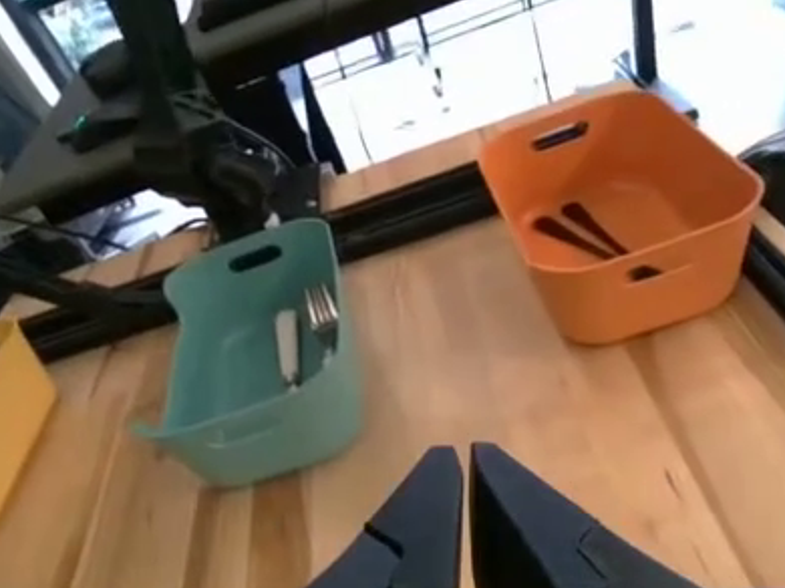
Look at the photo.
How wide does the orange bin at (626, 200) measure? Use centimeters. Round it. approximately 17 centimeters
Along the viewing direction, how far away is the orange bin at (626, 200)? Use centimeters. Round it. approximately 54 centimeters
